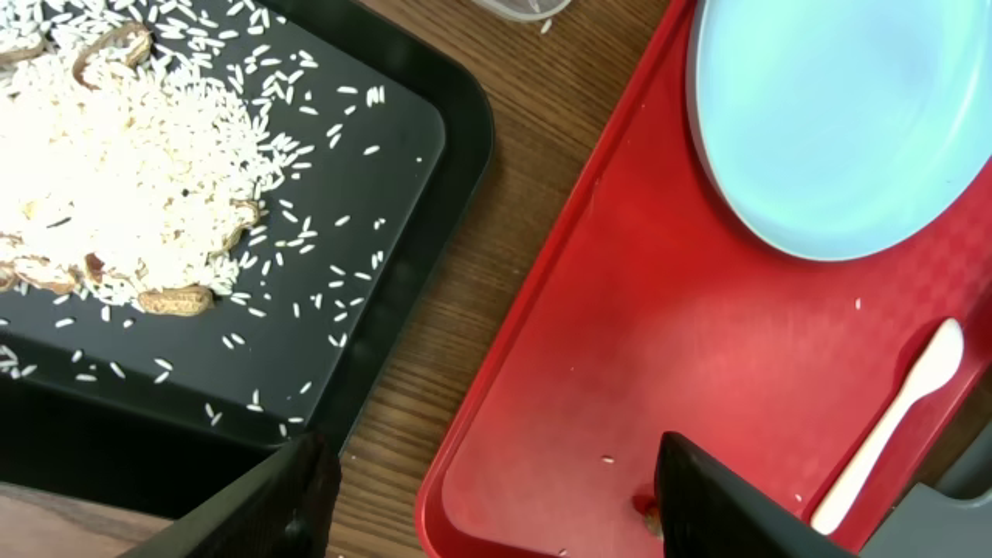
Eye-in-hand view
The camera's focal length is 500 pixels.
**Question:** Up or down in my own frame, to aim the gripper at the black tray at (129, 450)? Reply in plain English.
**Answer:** In gripper coordinates, the vertical direction toward the black tray at (129, 450) is down.

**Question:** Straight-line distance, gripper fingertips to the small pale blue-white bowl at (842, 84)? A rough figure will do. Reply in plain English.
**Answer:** I estimate 10 in.

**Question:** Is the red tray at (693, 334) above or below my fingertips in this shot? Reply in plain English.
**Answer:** In the shot, the red tray at (693, 334) is above the fingertips.

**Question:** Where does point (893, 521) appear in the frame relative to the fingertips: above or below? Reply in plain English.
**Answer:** In the frame, point (893, 521) is below the fingertips.

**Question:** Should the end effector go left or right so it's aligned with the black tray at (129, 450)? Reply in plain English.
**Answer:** My answer: left.

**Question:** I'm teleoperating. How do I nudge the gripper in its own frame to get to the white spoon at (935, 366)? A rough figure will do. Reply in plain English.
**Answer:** It's 11 in right, 4 in down and 7 in forward in the gripper's frame.

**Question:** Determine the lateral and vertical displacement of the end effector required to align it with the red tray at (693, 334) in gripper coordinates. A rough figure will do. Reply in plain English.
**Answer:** The in-plane displacement from the gripper axis to the red tray at (693, 334) amounts to 4 in right and 3 in down.

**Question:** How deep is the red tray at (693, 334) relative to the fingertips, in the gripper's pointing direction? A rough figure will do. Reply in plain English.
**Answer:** The red tray at (693, 334): 6 in.

